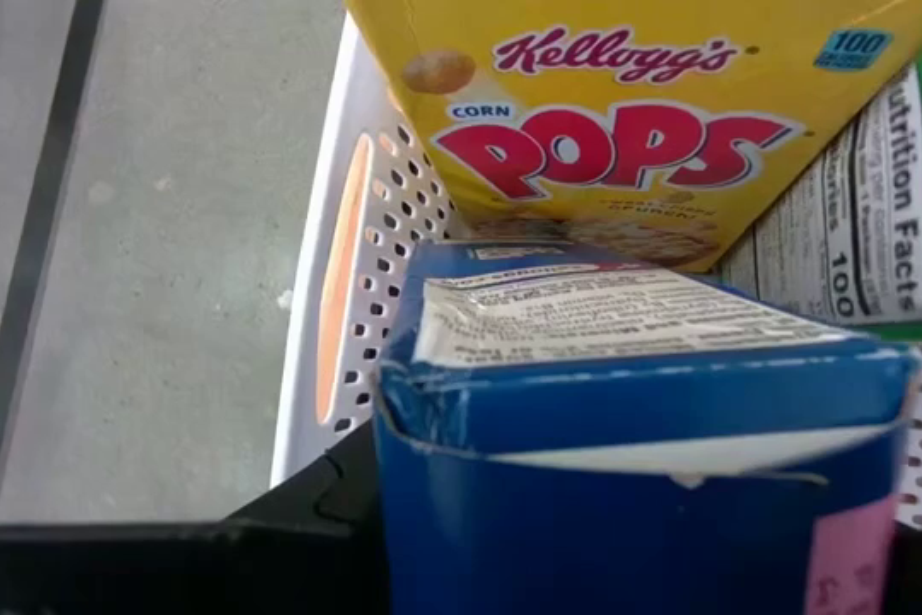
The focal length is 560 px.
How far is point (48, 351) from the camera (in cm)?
114.7
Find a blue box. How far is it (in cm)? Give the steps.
Pixel: (642, 426)
Edges: (374, 428), (905, 428)
Size in pixels = 905 - 374 = 531 px
True size ≈ 5.2 cm
Depth = focal length · true size / size in pixels = 560 · 5.2 / 531 = 5.5 cm
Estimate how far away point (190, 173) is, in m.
1.12
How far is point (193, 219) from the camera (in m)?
1.11
